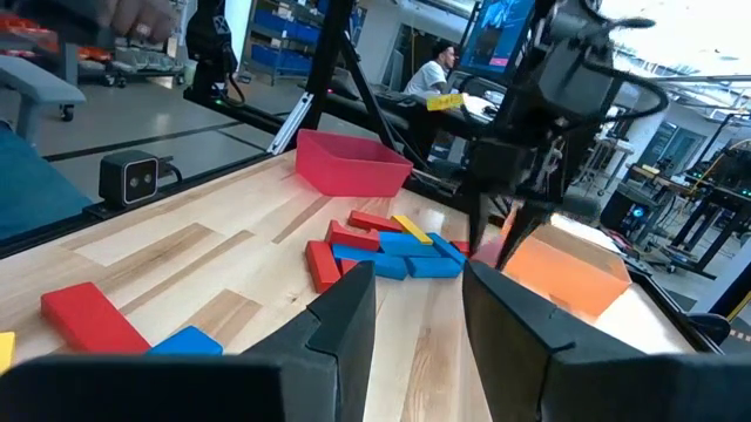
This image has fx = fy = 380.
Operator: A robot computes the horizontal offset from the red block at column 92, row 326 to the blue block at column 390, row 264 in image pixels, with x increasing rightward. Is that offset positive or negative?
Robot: Positive
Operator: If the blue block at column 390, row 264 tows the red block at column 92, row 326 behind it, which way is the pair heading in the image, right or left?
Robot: Right
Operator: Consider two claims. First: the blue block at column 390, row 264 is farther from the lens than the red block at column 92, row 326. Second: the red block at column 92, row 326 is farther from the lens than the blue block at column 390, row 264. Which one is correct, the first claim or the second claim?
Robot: The first claim
